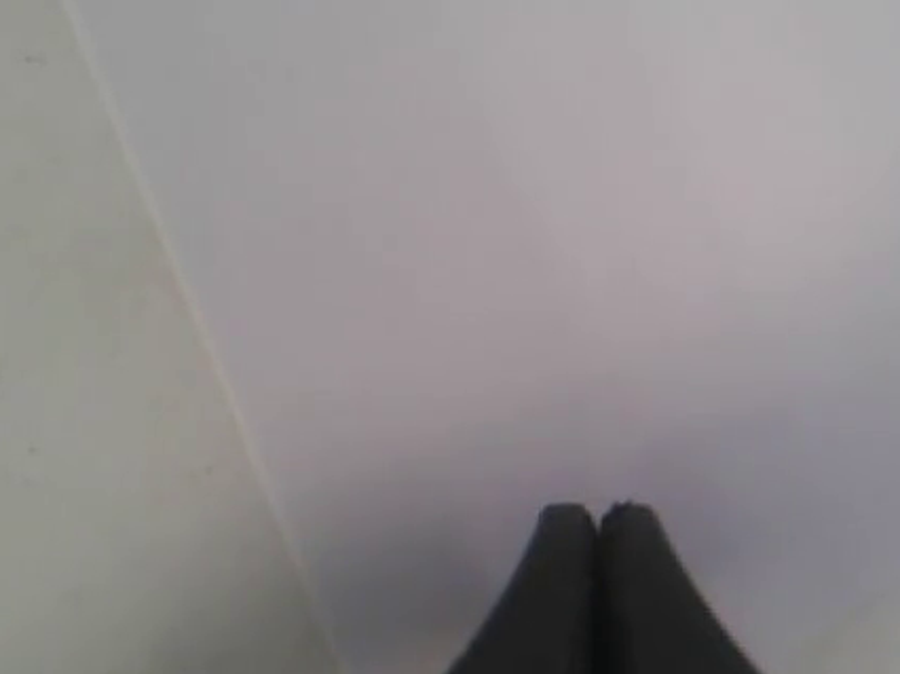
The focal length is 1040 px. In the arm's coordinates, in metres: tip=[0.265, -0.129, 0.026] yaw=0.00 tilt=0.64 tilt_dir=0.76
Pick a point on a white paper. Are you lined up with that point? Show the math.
White paper: pixel (710, 161)
Where the gripper would land if it went straight down: (544, 564)
Error right in the image ≈ 0.027 m
Error up in the image ≈ 0.054 m
Image right, in the arm's axes = (cos(yaw), sin(yaw)) = (cos(0.00), sin(0.00)) = (1.000, 0.000)
Image up, in the arm's axes = (-sin(yaw), cos(yaw)) = (0.000, 1.000)
Move = error right × image right + error up × image up = 0.027 × (1.000, 0.000) + 0.054 × (0.000, 1.000) = (0.027, 0.054) m
Goal = tip + move = (0.265, -0.129) + (0.027, 0.054) = (0.292, -0.075) m
Length of the move = √(0.027² + 0.054²) = 0.060 m
Lined up (within 0.02 m)? 0.060 ≥ 0.02, so no
